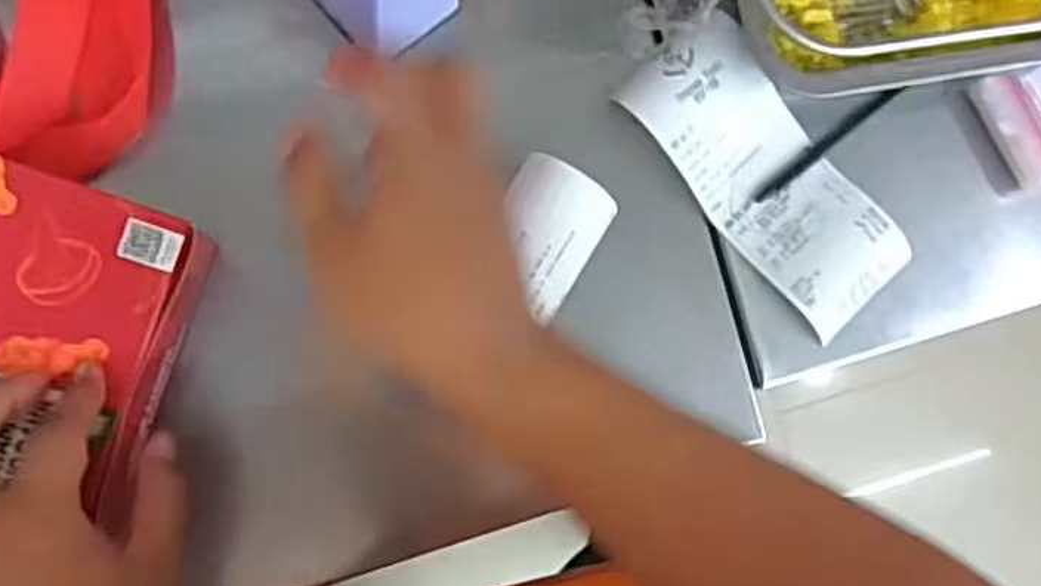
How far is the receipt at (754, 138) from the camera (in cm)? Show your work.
Endpoints: (659, 58), (861, 311)
Physical span ≈ 18.6 cm
Span in pixels = √((861 − 659)² + (311 − 58)²) = 324 px
Focal length ≈ 940 px
Depth = focal length × physical span ÷ span in pixels = 940 × 18.6 ÷ 324 = 54.0 cm
